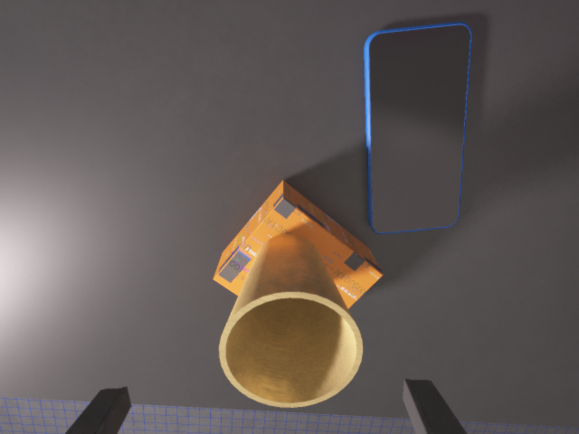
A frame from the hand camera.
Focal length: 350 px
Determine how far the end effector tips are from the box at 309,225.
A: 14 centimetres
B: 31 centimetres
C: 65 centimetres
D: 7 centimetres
A
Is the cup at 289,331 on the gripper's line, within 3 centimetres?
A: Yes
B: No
B
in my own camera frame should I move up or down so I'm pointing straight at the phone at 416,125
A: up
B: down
A
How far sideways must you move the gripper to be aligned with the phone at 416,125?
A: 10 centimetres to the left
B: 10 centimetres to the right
B
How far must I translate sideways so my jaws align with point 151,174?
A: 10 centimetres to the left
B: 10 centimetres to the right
A
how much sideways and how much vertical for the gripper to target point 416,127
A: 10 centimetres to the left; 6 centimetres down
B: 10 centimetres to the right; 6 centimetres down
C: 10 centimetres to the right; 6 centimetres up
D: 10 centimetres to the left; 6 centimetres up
C
